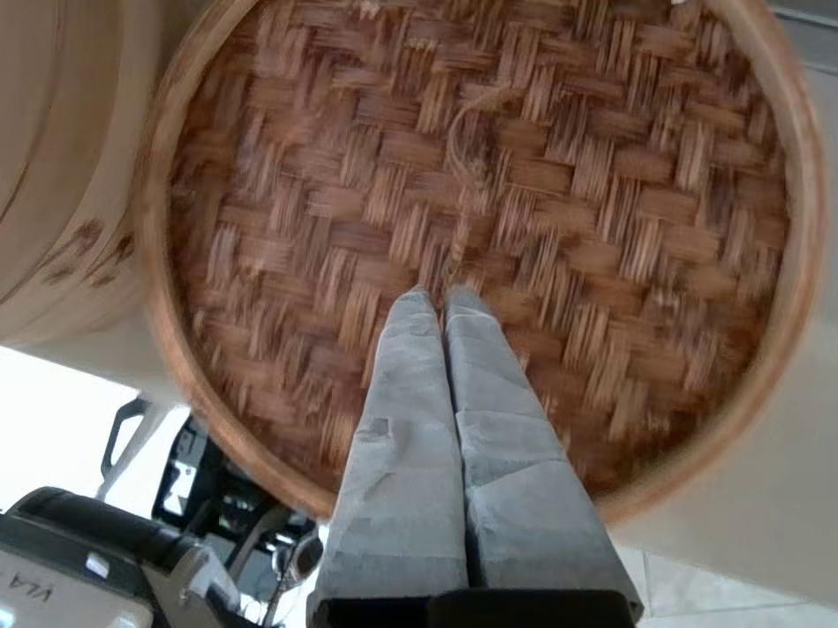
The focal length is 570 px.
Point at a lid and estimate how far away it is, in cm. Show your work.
Pixel: (574, 197)
Endpoints: (139, 259), (820, 259)
Apparent size = 820 - 139 = 681 px
Actual size: about 27.5 cm
Distance = focal length * actual size / apparent size = 570 * 27.5 / 681 = 23.0 cm
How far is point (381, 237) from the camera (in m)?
0.231
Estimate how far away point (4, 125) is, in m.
0.175
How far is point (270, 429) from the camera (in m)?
0.247
